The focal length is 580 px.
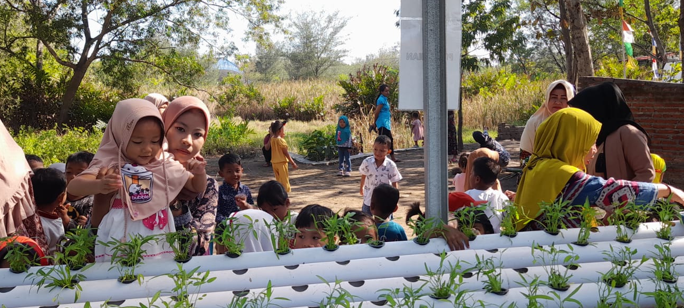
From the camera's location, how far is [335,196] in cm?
865

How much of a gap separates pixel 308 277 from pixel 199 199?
1.38 metres

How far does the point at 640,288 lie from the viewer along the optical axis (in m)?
1.70

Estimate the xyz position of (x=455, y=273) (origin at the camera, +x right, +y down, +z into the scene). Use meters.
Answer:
(0.33, 0.34, 1.68)

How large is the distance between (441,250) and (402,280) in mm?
254

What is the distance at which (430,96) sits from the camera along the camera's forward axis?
2216mm

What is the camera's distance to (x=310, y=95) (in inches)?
1013

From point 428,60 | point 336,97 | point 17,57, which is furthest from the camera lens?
point 336,97

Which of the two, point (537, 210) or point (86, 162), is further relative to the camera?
point (86, 162)

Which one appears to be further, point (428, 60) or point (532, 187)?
point (532, 187)

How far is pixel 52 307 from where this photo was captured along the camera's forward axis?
65.1 inches

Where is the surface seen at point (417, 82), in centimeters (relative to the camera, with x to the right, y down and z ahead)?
(29, -27, 223)

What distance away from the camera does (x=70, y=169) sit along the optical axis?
13.3 feet

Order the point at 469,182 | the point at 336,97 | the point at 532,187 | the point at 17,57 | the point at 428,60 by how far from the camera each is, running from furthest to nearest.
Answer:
the point at 336,97 > the point at 17,57 > the point at 469,182 > the point at 532,187 > the point at 428,60

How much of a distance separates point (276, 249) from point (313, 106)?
20625mm

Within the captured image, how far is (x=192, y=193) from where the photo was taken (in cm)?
266

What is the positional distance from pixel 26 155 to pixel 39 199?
4.99ft

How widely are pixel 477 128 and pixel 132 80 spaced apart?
10864mm

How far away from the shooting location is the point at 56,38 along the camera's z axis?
16345mm

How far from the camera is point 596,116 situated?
10.4 ft

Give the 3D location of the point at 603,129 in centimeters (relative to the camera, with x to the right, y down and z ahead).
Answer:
(145, -14, 321)

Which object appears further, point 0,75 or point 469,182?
point 0,75

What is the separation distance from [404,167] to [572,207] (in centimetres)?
896
